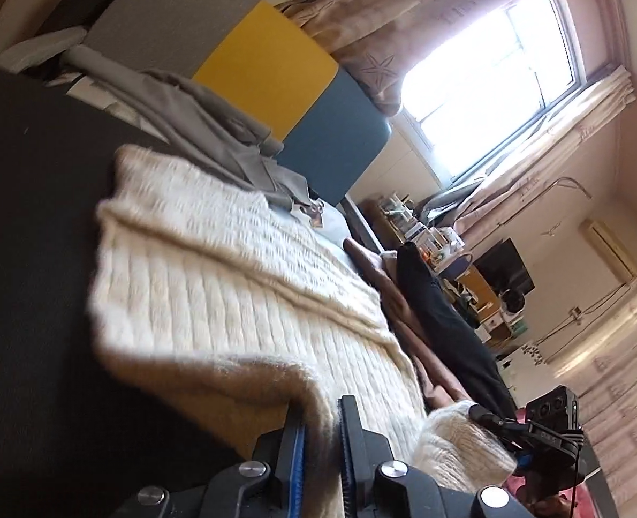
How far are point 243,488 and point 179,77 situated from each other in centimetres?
99.2

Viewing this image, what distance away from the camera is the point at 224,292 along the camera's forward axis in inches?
11.25

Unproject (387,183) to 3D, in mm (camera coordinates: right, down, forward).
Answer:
(375, -423, 1762)

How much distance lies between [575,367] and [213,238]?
3398 millimetres

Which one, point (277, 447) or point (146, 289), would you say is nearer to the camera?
point (277, 447)

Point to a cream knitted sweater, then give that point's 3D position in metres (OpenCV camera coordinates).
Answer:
[222, 275], at (-0.090, 0.014, 0.300)

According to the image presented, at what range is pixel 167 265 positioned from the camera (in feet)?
0.84

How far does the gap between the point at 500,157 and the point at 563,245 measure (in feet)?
5.95

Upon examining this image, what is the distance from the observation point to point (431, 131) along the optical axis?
5.573ft

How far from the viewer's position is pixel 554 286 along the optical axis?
2750 millimetres

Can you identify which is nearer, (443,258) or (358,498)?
(358,498)

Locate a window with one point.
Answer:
[490,88]

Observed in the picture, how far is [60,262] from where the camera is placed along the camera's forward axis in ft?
0.65

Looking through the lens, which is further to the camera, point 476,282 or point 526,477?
point 476,282

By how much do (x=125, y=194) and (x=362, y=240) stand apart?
1.02 metres

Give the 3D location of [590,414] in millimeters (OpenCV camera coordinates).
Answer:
(2519, 1273, 1990)

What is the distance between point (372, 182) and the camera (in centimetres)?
172.3

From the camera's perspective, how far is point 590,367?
220.7cm

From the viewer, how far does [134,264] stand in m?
0.23
